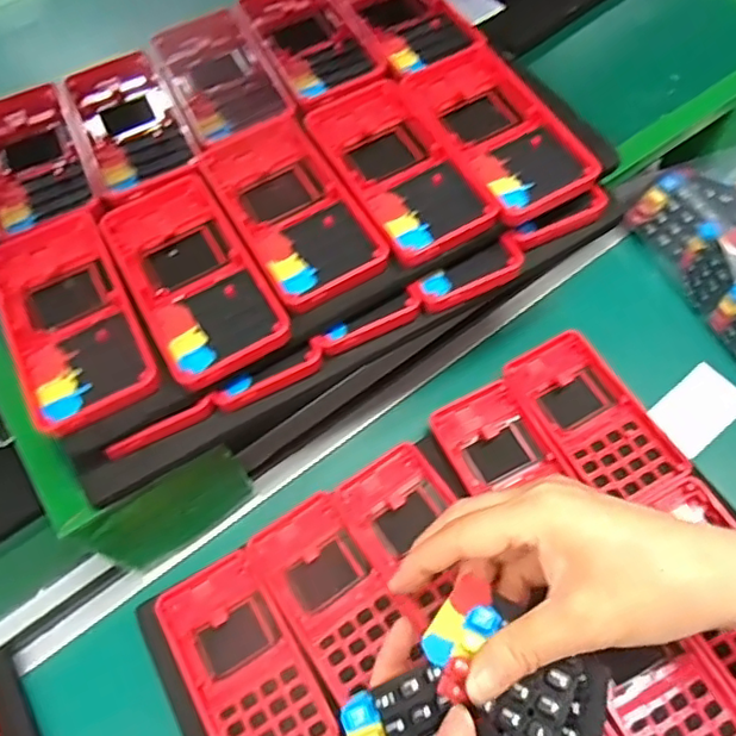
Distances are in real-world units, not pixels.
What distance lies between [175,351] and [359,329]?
9.5 cm

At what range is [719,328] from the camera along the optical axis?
0.472 m

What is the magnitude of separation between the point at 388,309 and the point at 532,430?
13.7 cm

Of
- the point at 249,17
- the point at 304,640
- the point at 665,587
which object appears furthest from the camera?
the point at 249,17

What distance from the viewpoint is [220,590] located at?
40.9 centimetres

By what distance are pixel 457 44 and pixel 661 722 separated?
41.9 cm

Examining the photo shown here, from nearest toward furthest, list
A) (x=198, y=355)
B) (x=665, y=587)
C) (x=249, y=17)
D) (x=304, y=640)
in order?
(x=665, y=587) → (x=198, y=355) → (x=304, y=640) → (x=249, y=17)

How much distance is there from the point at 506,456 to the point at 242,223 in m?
0.222

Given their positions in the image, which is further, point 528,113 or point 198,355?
point 528,113

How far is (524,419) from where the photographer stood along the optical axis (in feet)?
1.461

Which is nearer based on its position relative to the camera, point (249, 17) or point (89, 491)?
point (89, 491)

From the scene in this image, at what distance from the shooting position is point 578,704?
294 millimetres

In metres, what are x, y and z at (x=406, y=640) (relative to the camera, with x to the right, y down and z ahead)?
(0.019, 0.132, 0.326)

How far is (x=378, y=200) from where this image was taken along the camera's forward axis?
0.374 metres

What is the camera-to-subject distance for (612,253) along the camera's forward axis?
20.84 inches

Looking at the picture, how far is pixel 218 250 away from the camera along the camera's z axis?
1.239 feet

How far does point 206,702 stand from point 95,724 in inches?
18.46

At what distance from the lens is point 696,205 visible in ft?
1.618

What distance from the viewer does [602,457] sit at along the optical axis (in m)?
0.430

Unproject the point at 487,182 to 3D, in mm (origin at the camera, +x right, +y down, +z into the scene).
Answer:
(66, -103, 373)

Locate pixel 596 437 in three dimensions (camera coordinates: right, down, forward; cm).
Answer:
(14.7, 4.5, 43.4)

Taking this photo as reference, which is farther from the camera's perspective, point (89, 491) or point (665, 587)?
point (89, 491)
